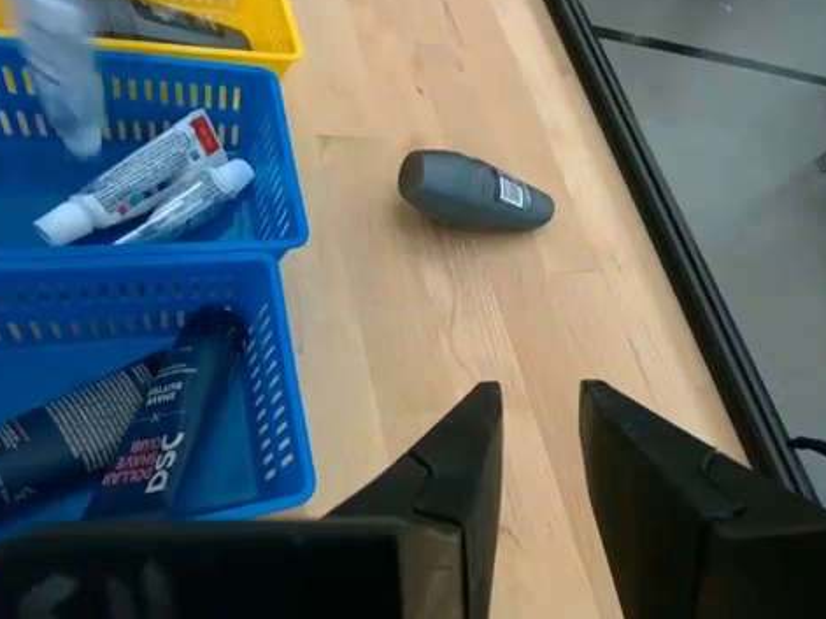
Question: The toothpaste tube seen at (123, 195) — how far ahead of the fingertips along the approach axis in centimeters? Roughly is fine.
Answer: about 18 cm

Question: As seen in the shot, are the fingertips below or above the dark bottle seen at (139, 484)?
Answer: above

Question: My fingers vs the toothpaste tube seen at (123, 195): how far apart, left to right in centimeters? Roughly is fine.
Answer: left: 19 cm

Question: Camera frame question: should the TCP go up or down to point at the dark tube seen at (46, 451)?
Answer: down

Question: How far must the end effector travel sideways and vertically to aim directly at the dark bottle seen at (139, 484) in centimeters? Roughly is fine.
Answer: left: 14 cm and down: 8 cm

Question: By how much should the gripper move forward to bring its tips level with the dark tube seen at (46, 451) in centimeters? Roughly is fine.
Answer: about 9 cm

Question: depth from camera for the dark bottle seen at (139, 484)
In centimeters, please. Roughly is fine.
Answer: about 21 cm

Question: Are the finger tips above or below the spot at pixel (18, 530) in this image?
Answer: above

